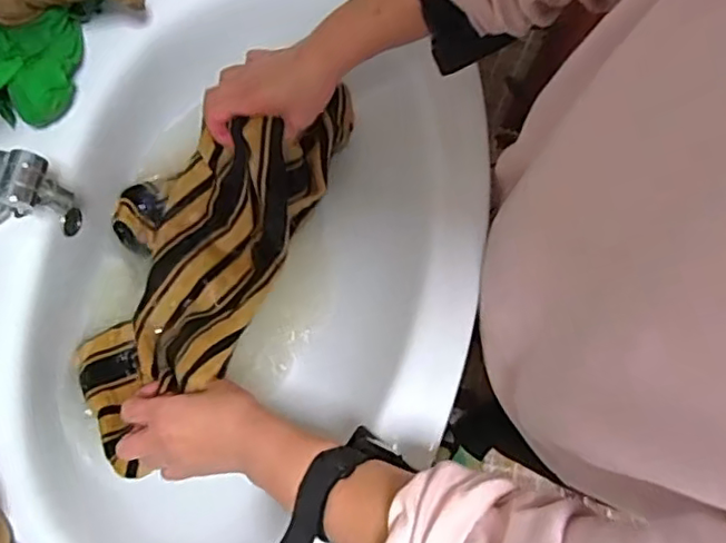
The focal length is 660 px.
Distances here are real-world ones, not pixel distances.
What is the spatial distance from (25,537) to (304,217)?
38.7cm

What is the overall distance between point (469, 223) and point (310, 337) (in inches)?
7.73

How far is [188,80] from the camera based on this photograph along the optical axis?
0.705 metres

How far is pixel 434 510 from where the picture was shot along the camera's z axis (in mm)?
359

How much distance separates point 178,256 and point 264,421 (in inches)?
9.21

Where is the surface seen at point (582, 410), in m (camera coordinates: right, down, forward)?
(0.118, 0.075, 0.357)

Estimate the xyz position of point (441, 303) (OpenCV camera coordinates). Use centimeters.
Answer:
(7.2, 2.9, 61.0)

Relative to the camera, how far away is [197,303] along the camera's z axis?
61.9cm

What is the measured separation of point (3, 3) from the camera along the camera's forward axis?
0.529m

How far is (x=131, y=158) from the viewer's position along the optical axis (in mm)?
719

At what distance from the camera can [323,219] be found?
71.0 cm

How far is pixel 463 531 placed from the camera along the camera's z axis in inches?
13.93

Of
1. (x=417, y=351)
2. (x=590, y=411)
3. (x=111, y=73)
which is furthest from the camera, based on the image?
(x=111, y=73)

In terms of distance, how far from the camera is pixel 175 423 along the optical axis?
50.9 cm

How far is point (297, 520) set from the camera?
1.435 ft

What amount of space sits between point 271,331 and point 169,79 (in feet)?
0.932

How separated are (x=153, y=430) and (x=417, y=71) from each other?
0.409m

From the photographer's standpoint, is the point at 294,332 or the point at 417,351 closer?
the point at 417,351

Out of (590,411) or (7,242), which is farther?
(7,242)

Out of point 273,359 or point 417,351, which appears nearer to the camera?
point 417,351

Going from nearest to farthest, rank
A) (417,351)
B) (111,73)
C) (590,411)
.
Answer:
(590,411) → (417,351) → (111,73)

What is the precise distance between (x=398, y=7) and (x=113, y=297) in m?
0.412

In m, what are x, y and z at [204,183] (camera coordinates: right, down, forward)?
(-0.156, -0.087, 0.653)
